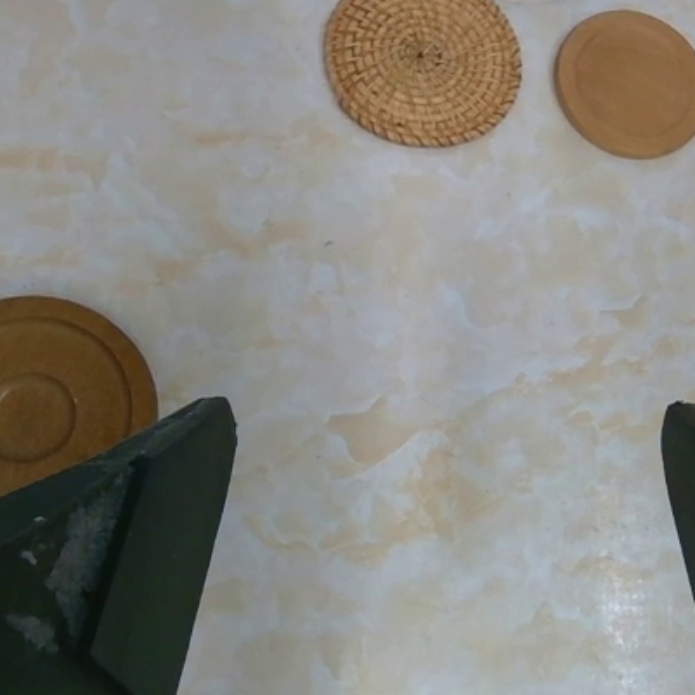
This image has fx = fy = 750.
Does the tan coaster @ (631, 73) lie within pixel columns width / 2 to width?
yes
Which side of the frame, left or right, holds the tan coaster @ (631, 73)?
right
